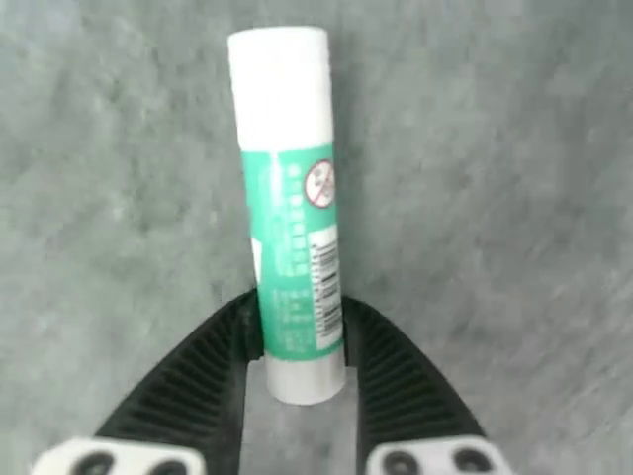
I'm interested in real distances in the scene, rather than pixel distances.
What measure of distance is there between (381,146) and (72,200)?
0.074 metres

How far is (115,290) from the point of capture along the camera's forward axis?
11.3 centimetres

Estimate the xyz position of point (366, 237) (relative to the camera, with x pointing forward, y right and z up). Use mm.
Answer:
(116, 10, 0)

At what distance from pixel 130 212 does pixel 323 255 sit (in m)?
0.048

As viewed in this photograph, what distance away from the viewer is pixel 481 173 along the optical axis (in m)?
0.114

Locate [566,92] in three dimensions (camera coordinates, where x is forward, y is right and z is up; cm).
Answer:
(11.0, 5.9, 3.6)

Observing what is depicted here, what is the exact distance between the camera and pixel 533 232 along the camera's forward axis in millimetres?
120

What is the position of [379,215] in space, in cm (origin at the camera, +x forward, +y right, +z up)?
(11.4, 1.4, 0.6)

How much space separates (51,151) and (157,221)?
0.027 metres

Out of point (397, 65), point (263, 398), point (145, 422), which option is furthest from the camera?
point (263, 398)

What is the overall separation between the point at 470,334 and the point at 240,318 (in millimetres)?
66

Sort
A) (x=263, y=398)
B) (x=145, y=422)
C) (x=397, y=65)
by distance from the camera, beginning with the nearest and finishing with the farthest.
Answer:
(x=145, y=422), (x=397, y=65), (x=263, y=398)

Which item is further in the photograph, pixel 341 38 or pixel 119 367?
pixel 119 367

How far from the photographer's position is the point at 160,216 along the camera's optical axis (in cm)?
10.8

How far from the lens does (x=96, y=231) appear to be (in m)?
0.108

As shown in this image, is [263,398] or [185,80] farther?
[263,398]

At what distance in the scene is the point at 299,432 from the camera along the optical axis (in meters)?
0.133

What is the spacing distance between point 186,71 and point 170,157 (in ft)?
0.064

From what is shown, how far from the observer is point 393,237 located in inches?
4.59

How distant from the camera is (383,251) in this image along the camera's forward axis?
0.386 feet

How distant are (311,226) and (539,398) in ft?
0.320

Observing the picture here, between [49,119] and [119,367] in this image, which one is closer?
[49,119]

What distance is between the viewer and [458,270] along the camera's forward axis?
0.122 m
